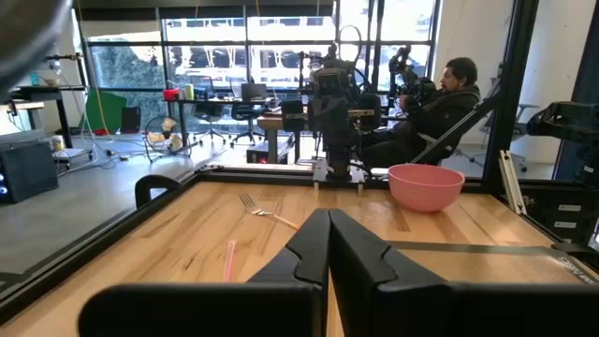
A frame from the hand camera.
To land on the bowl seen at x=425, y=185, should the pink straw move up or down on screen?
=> up
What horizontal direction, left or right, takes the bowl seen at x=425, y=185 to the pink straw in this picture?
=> left
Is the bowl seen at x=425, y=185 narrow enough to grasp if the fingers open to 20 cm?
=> Yes
